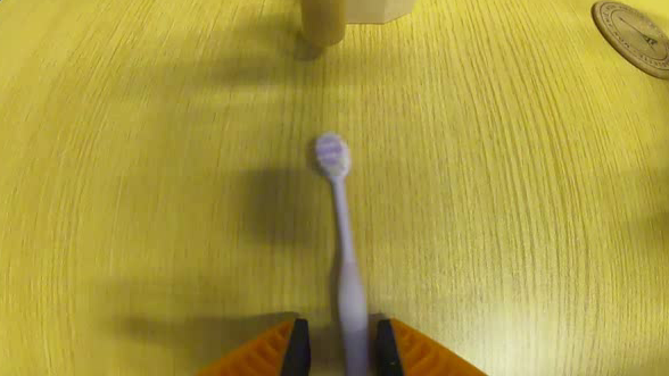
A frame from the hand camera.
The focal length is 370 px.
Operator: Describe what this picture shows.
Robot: A pale toothbrush lies on a yellowish wood-grain table between orange and black gripper fingers, with tan objects near the top edge and a round disc in a corner.
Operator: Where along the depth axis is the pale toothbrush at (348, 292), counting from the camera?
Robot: 14.6 cm
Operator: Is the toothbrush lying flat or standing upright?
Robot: The toothbrush is lying flat.
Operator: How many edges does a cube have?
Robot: A cube has twelve edges.
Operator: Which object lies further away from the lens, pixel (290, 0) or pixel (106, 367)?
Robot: pixel (290, 0)
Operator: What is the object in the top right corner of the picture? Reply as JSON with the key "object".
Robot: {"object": "round brown disc with markings, like a coaster"}
